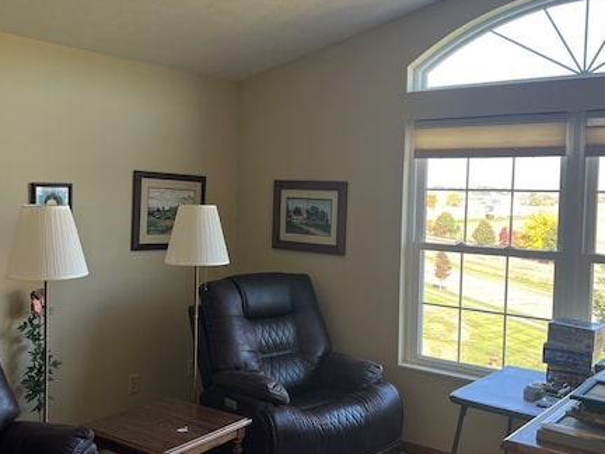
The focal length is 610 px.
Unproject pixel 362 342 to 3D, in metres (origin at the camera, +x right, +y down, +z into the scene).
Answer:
(0.39, 0.75, 3.96)

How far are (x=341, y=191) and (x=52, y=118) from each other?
5.82ft

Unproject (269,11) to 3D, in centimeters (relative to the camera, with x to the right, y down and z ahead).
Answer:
(-18, -118, 336)

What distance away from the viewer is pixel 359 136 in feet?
12.9

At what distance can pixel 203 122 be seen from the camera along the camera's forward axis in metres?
4.23

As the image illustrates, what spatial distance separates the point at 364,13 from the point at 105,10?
1458 mm

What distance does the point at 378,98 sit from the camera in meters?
3.84

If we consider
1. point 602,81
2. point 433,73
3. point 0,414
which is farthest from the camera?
point 433,73

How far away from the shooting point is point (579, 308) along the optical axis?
10.7 ft

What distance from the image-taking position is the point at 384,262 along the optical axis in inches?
151

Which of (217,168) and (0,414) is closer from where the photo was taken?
(0,414)

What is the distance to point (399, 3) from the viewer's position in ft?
11.6

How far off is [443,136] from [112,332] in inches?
90.4

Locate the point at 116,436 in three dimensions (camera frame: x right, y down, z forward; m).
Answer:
(-0.82, 0.93, 2.73)

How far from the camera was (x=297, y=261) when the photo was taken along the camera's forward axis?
4232 millimetres

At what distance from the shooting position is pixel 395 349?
12.5 ft

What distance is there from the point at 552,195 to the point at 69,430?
2.65 meters

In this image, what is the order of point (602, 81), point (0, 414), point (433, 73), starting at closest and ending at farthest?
point (0, 414) → point (602, 81) → point (433, 73)

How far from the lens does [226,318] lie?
11.5 ft

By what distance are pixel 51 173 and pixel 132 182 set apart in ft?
1.76

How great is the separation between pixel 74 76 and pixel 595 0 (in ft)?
9.37

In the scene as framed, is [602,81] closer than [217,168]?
Yes

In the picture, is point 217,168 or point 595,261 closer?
point 595,261
